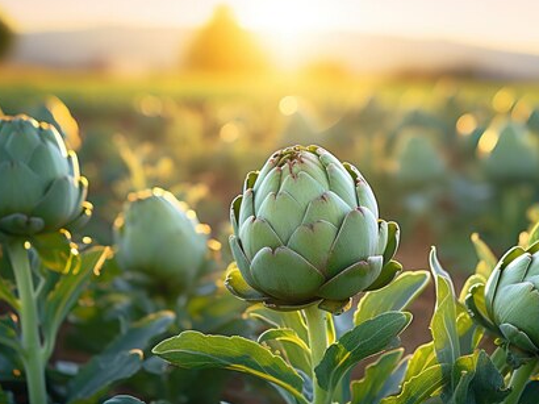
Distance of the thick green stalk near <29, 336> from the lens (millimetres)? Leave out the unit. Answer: 857
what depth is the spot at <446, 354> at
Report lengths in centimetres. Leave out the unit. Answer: 71.5
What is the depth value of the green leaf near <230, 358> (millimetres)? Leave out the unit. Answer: 701
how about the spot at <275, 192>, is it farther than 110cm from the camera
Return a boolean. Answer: False
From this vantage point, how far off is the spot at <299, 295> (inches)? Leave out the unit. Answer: 26.3
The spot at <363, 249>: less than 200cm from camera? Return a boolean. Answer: True
